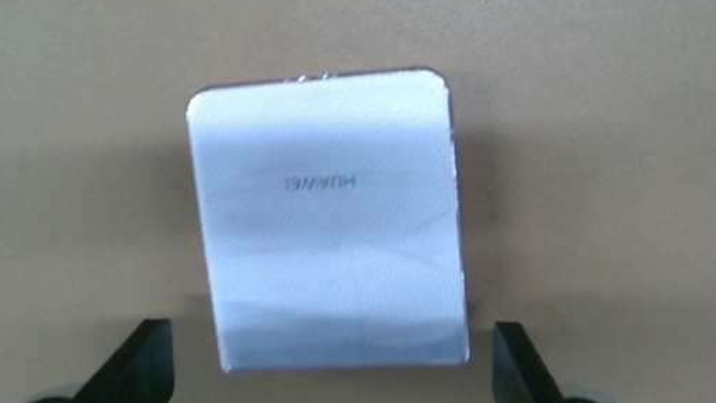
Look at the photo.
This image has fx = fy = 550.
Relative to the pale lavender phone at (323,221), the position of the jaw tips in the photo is lower.
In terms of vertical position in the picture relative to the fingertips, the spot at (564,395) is further down.
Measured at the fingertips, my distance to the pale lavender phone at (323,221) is 3.9 cm.
